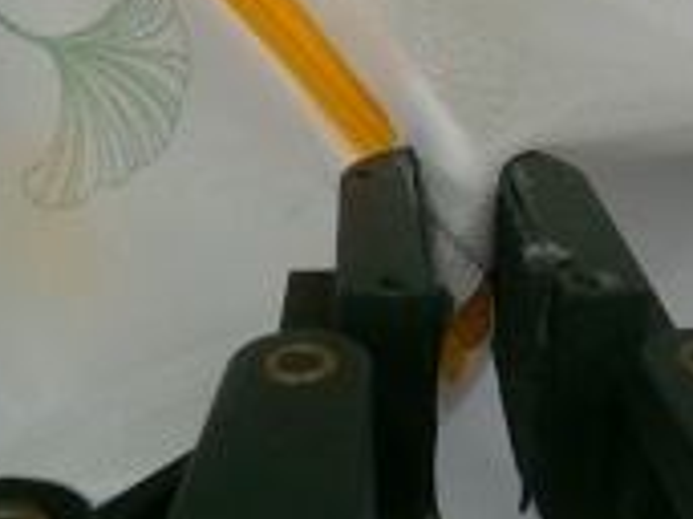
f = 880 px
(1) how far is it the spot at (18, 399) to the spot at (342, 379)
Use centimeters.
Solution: I'd say 13.0 cm.
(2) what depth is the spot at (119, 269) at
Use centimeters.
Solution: Looks like 18.2 cm.
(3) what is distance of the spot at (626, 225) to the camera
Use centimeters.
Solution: I'd say 15.3 cm.
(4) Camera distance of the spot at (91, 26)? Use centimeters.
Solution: I'd say 19.3 cm.
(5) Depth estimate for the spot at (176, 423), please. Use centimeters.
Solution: Approximately 16.5 cm.
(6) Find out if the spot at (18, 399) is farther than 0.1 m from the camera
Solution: Yes.
